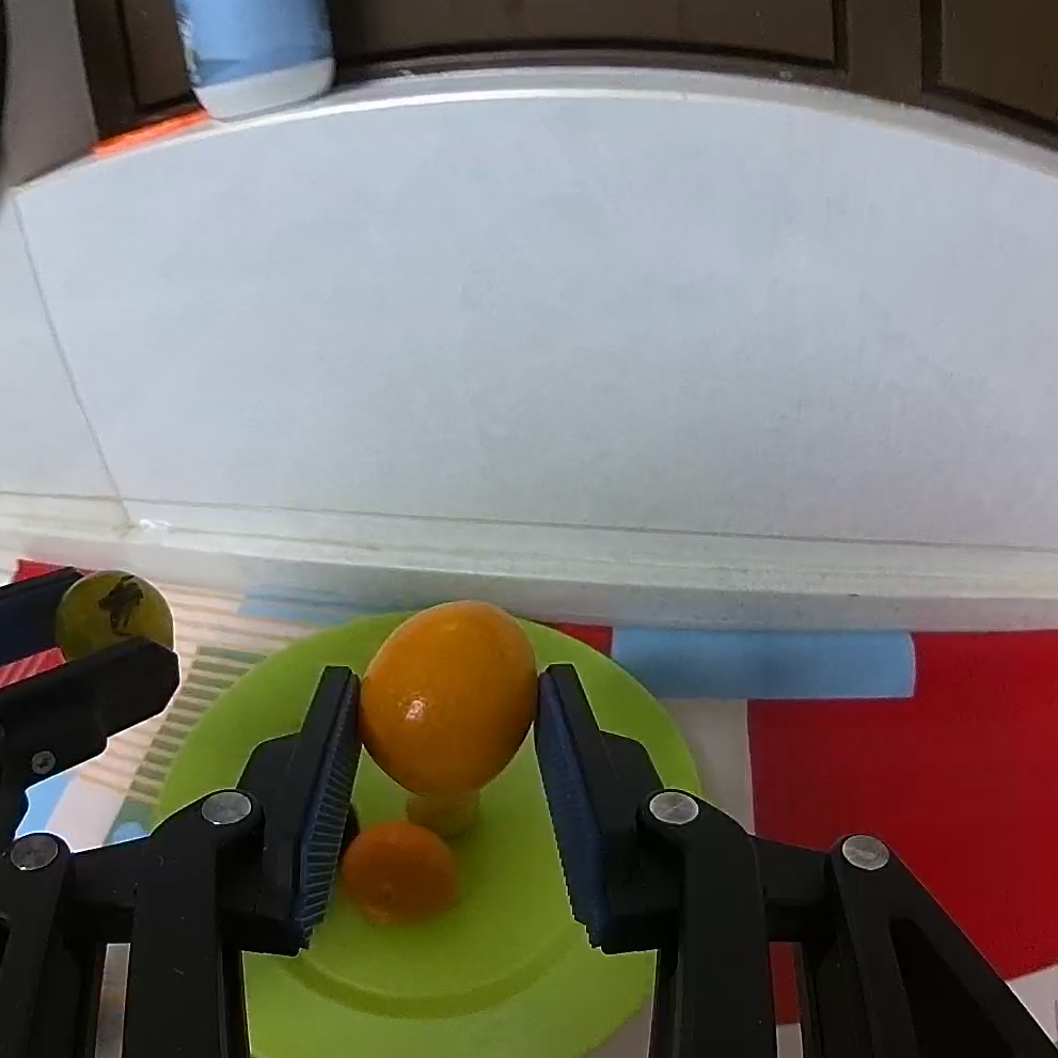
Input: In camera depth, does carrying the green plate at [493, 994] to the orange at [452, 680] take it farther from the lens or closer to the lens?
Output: closer
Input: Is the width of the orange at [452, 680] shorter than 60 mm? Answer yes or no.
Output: Yes.
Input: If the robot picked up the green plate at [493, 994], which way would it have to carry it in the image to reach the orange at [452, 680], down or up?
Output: up
